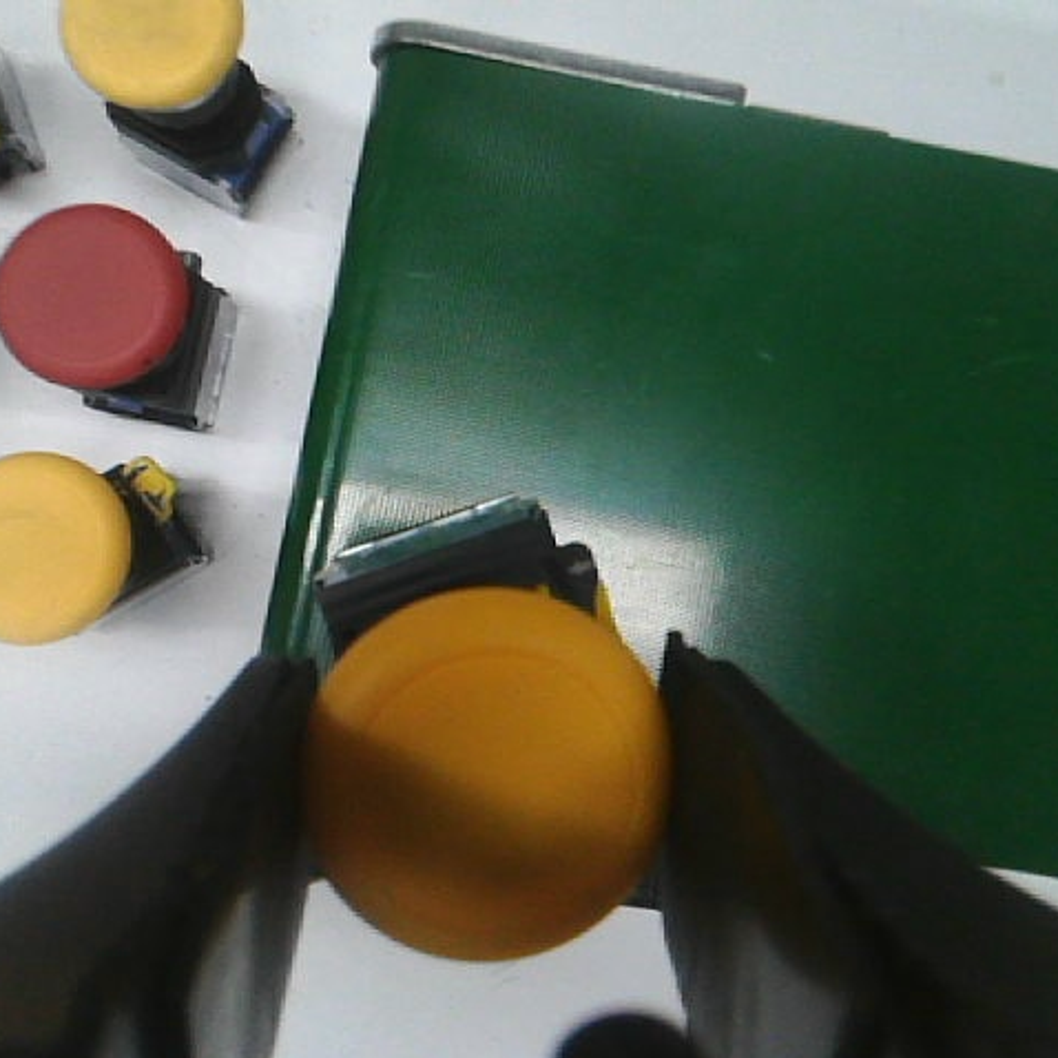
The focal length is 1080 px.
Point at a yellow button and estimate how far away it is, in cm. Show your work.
Location: (29, 552)
Edge pixels: (30, 454), (30, 642)
Size in the image = 642 - 454 = 188 px
Physical size ~ 3.7 cm
Distance = focal length * physical size / size in the image = 1080 * 3.7 / 188 = 21.3 cm
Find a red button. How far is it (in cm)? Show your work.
Location: (89, 286)
Edge pixels: (25, 231), (158, 364)
Size in the image = sqrt((158 - 25)**2 + (364 - 231)**2) = 188 px
Physical size ~ 3.7 cm
Distance = focal length * physical size / size in the image = 1080 * 3.7 / 188 = 21.3 cm
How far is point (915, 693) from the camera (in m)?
0.226
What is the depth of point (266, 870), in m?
0.101
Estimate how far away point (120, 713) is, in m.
0.286
